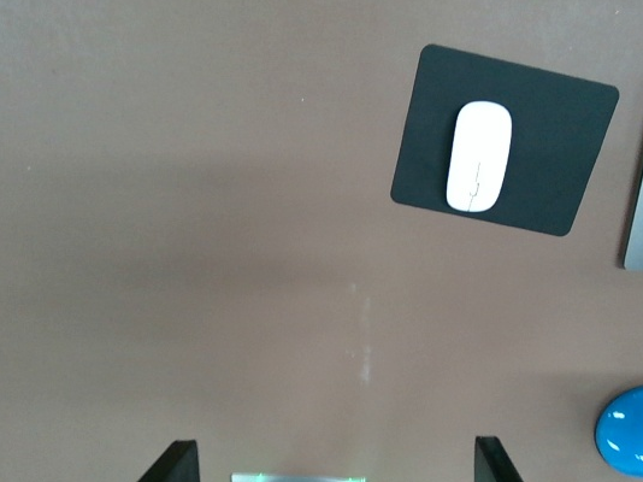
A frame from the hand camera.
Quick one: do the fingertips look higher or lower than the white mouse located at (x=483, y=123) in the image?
In the image, the fingertips appear lower than the white mouse located at (x=483, y=123).
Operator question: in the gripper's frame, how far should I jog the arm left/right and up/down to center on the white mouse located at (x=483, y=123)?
You'd move 0.124 metres right and 0.181 metres up.
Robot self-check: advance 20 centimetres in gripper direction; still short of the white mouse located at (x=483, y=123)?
Yep.
